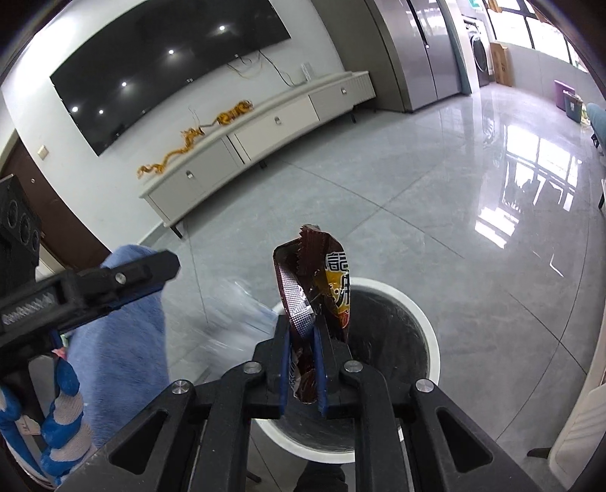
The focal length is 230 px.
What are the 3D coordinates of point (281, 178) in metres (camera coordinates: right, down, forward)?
(-0.108, -0.507, 1.326)

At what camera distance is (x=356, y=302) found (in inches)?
13.49

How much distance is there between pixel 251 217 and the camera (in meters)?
1.172

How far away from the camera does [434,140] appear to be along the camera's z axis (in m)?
1.024

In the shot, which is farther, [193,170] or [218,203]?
[218,203]

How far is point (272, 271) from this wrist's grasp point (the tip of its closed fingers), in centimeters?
74.4

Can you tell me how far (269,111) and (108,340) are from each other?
4.734ft

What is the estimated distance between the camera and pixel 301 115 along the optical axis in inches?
51.96

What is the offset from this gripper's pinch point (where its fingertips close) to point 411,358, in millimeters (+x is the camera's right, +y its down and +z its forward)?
(156, 97, 151)

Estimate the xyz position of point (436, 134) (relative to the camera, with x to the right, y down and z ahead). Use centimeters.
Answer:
(82.2, -77.1, 105.8)

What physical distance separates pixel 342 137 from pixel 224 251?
1095mm

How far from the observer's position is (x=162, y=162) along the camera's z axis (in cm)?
121.4

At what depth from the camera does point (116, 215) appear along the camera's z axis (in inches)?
51.41

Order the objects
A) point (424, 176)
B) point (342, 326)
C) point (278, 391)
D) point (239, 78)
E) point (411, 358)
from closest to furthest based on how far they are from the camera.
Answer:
point (278, 391)
point (342, 326)
point (411, 358)
point (424, 176)
point (239, 78)

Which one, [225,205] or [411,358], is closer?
[411,358]

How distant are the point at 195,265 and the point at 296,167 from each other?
825 millimetres

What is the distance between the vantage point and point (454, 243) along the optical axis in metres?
0.626

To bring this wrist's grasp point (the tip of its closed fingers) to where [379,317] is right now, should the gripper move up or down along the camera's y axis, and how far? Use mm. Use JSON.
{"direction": "down", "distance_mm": 47}

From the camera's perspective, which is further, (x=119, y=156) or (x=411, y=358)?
(x=119, y=156)

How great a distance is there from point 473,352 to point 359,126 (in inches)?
63.01

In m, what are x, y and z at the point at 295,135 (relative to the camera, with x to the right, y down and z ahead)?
(-0.029, -0.853, 1.391)

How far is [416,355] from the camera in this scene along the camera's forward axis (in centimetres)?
26.6

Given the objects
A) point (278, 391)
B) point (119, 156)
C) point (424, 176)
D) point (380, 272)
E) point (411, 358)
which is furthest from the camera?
point (119, 156)

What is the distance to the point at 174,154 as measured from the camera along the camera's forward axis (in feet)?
4.050

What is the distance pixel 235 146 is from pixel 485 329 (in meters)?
1.487

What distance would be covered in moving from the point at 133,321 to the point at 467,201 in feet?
3.463

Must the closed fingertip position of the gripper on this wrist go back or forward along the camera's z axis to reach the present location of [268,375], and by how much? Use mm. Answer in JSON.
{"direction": "back", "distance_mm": 54}
